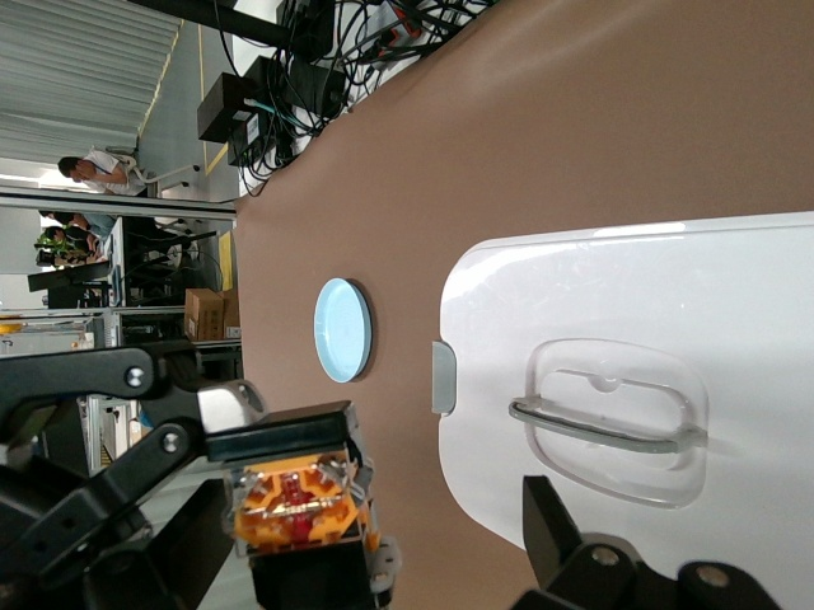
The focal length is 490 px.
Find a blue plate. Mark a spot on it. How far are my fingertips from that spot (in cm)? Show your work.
Where the fingertips would meet: pixel (377, 486), depth ≈ 16.4 cm
Blue plate: pixel (344, 331), depth ≈ 88.3 cm
Forward = object depth − fingertip depth = 88.3 − 16.4 = 71.9 cm
Right of the fingertips ≈ -10.7 cm
Down from the fingertips ≈ -1.7 cm
Straight-line distance = √(forward² + right² + down²) = √(71.9² + (-10.7)² + (-1.7)²) = 72.7 cm
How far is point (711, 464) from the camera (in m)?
0.264
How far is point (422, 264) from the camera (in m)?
0.711
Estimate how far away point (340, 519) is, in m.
0.140
